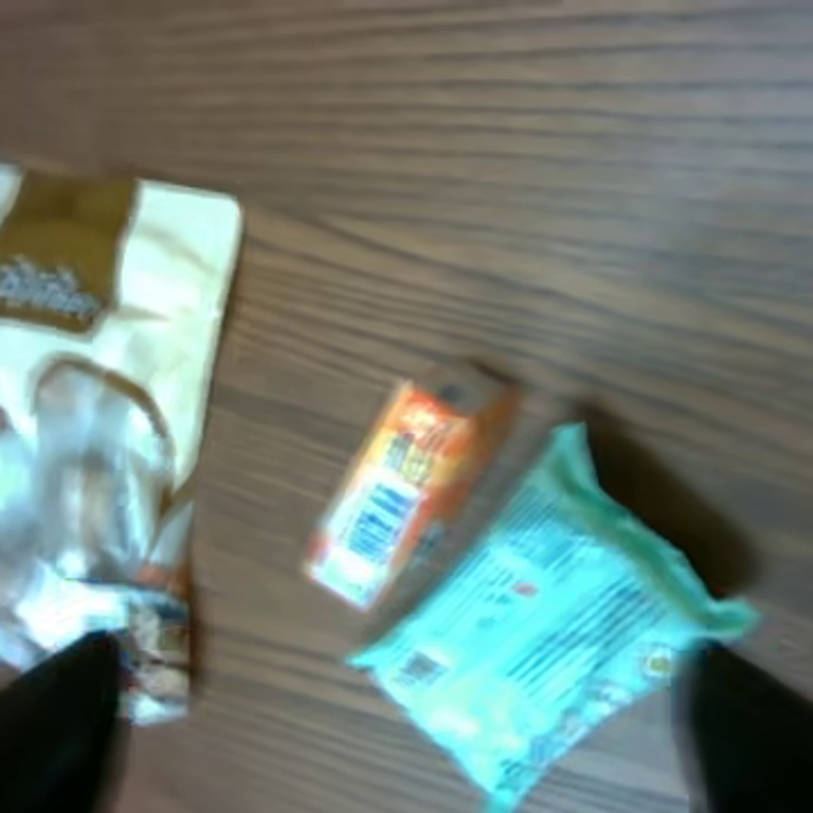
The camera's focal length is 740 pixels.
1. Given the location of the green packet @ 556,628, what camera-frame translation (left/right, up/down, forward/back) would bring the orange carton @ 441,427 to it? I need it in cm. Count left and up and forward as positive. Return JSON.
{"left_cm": -3.8, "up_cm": -6.5, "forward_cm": 3.2}
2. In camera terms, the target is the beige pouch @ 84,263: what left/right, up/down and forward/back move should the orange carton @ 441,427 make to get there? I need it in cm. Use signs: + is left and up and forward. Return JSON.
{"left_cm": 13.7, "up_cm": 6.2, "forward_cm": 8.6}
